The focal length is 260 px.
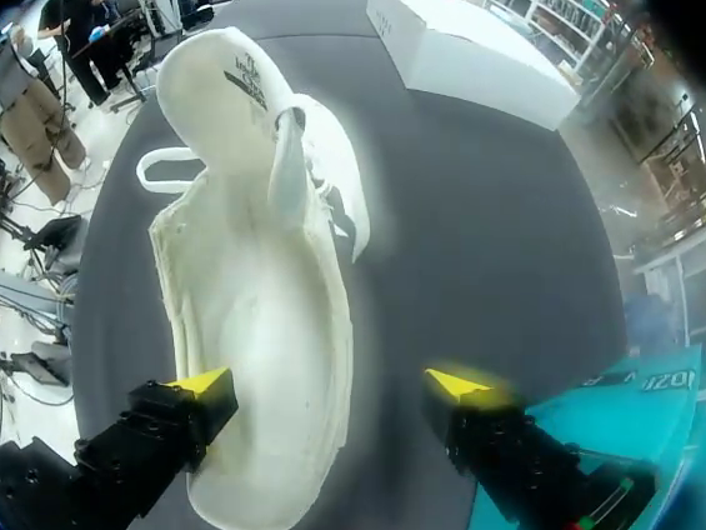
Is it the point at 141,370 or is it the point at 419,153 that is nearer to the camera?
the point at 141,370

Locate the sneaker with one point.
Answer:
(259,300)

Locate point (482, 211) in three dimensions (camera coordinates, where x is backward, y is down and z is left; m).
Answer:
(-0.234, -0.053, -0.128)

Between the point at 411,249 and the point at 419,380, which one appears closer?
the point at 419,380

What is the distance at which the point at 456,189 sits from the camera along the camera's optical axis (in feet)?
0.780

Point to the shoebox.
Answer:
(479, 50)

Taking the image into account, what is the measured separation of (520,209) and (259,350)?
0.283 m

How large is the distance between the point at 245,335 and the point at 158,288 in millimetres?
113

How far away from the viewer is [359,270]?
0.657ft

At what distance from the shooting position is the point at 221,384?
9.1cm

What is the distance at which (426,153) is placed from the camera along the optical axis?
249mm

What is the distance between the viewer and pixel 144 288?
175 mm

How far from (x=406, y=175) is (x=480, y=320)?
0.475ft

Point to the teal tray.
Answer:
[604, 400]

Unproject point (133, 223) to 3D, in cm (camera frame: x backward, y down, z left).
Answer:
(-19.2, -4.6, 21.6)

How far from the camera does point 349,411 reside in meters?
0.165

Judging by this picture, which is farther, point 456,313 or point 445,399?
point 456,313

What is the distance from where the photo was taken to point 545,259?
0.228 m

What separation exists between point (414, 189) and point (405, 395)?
0.174 metres

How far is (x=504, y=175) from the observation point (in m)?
0.256
